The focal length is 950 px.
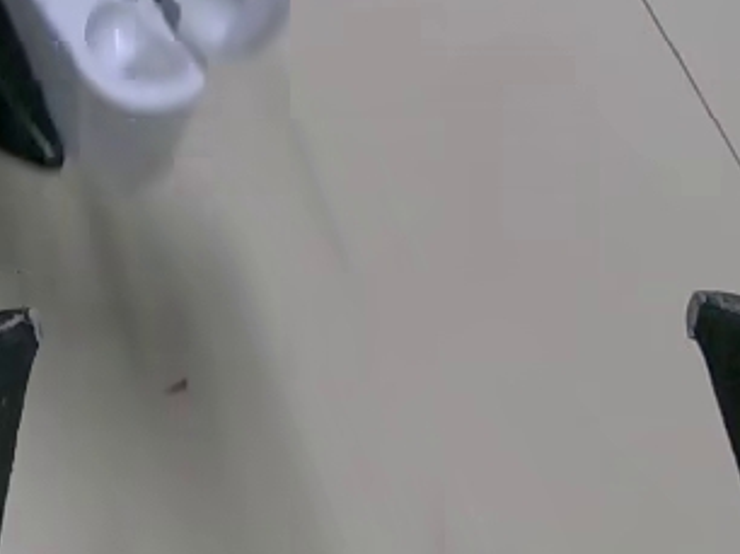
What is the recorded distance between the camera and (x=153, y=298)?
259 mm

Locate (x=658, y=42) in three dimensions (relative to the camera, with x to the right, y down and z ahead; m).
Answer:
(0.118, -0.097, 0.393)

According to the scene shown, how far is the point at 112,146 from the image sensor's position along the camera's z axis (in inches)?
6.08

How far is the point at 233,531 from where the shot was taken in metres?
0.233

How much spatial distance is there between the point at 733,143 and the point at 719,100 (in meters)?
0.023

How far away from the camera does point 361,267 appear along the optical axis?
28.7cm

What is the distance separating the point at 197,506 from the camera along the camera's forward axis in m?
0.234

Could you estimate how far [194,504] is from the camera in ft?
0.767

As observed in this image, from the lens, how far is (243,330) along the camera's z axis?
263 millimetres

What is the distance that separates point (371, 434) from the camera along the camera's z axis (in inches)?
10.18

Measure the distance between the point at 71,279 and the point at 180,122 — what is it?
0.372 feet

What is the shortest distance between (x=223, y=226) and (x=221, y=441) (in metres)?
0.067

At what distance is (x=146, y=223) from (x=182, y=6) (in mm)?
111

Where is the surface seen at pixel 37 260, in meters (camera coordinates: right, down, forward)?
(-0.092, -0.005, 0.253)

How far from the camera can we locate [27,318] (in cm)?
10.0

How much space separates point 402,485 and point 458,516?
1.7 centimetres

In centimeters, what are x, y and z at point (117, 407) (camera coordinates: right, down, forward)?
(-6.6, 3.4, 24.0)

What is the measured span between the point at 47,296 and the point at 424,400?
109 mm
